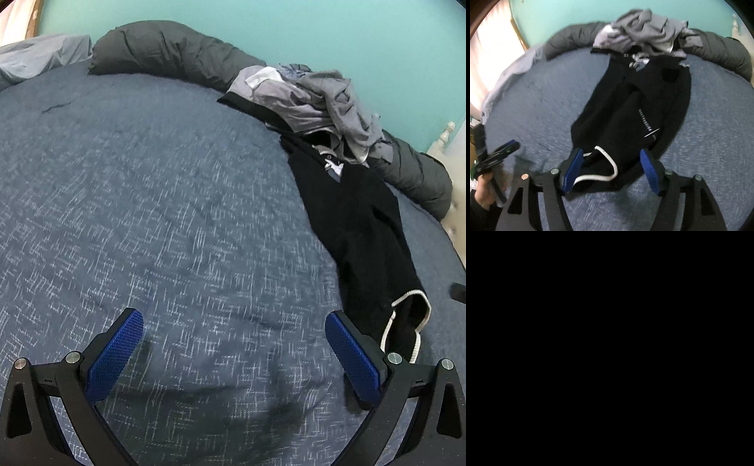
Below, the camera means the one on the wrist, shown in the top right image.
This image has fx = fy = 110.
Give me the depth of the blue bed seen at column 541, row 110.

It's about 36.6 cm away.

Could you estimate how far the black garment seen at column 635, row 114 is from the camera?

22.5 cm, roughly.

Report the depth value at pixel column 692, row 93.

29.4 cm or so.

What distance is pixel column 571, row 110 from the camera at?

Roughly 33.2 cm from the viewpoint.

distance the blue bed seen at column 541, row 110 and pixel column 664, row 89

My estimate is 43.3 cm.

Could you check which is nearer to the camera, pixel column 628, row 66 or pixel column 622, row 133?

Pixel column 622, row 133, it seems.

